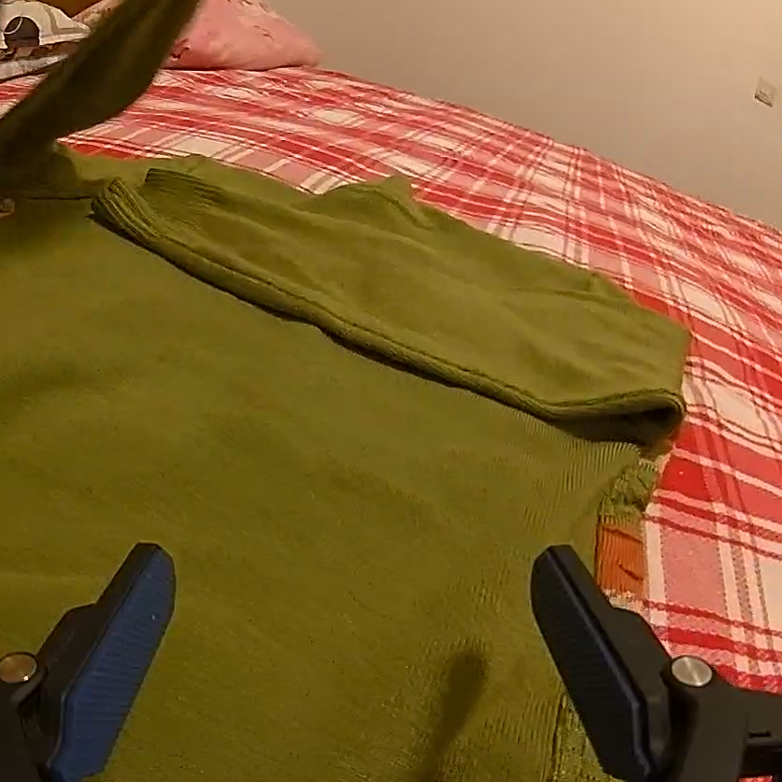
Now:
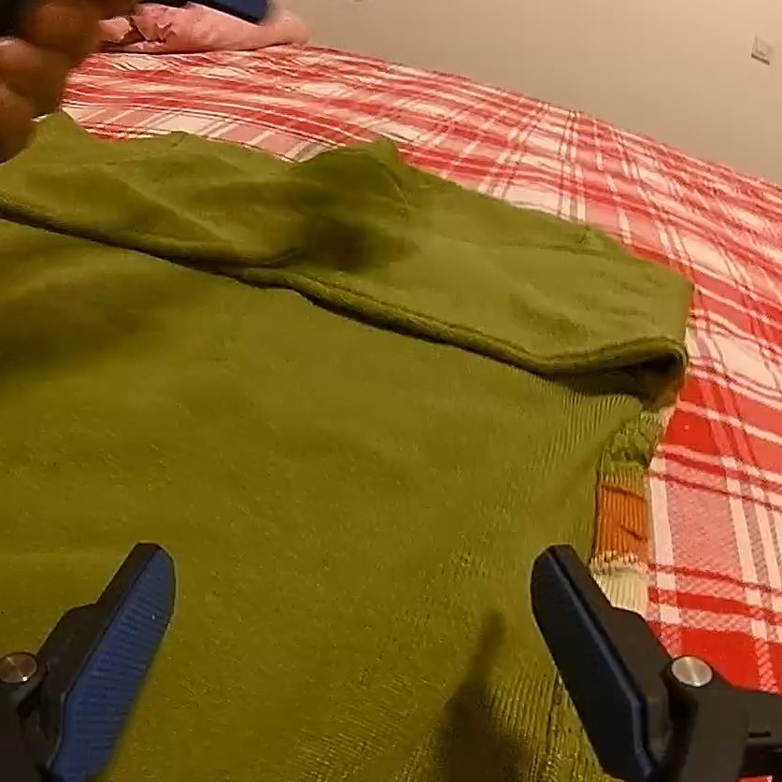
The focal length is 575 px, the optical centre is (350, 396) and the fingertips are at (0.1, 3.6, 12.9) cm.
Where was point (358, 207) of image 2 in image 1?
[373, 244]
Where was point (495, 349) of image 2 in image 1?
[505, 394]
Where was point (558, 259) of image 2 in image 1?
[563, 305]
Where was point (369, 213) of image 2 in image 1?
[384, 251]
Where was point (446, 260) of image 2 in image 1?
[457, 302]
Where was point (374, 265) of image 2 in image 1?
[390, 305]
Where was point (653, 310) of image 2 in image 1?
[653, 360]
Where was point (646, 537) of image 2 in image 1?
[642, 577]
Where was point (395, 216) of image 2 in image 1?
[409, 254]
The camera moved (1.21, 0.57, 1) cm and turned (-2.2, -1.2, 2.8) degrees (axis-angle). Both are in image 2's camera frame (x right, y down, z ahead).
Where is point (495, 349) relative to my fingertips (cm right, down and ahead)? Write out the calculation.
In image 1: (505, 394)
Lens distortion: small
Without the rotation = (505, 394) rotated by (2.2, 1.2, -2.8) degrees = (517, 364)
Shift in x = 517 - 495 = 22 px
Pixels from centre = 517 - 350 = 167 px
Depth = (focal length * move right - pixels from centre * move ahead) / shift = (575 * 1.21 - 167 * 1) / 22 = (695.75 - 167) / 22 = 528.75 / 22 = 24.0 cm
Right of the camera ~ 6.2 cm
Down from the camera ~ -2.0 cm
From the fingertips = (right, down, depth) - fingertips = (6.2, -2.0, 24.0) - (0.1, 3.6, 12.9) = (6.1, -5.6, 11.1) cm
Between the fingers? no
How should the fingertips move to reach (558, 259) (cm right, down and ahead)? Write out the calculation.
In image 1: (563, 305)
Lens distortion: large, but it has little effect on this depth
Without the rotation = (563, 305) rotated by (2.2, 1.2, -2.8) degrees = (573, 271)
Shift in x = 573 - 558 = 15 px
Pixels from centre = 573 - 350 = 223 px
Depth = (focal length * move right - pixels from centre * move ahead) / shift = (575 * 1.21 - 223 * 1) / 15 = (695.75 - 223) / 15 = 472.75 / 15 = 31.5 cm
Right of the camera ~ 12.2 cm
Down from the camera ~ -8.0 cm
From the fingertips = (right, down, depth) - fingertips = (12.2, -8.0, 31.5) - (0.1, 3.6, 12.9) = (12.1, -11.6, 18.6) cm
Between the fingers? no
